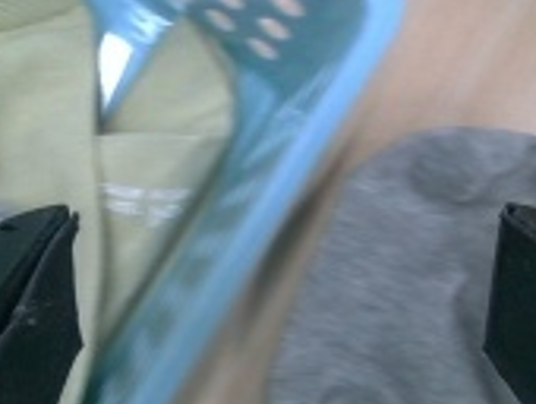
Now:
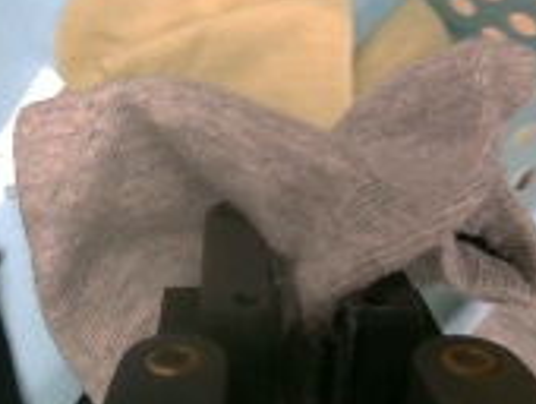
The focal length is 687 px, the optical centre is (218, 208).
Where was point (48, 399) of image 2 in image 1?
out of view
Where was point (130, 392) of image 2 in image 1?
on the gripper
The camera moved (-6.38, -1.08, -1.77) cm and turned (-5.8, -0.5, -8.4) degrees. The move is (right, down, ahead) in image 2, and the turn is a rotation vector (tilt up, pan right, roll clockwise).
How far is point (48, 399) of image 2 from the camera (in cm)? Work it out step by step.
Same point in image 1: out of view, so can't triangulate
Depth ≈ 22.1 cm
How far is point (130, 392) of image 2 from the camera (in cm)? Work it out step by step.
Same point in image 1: it moves with the camera, so can't triangulate
Depth ≈ 6.5 cm
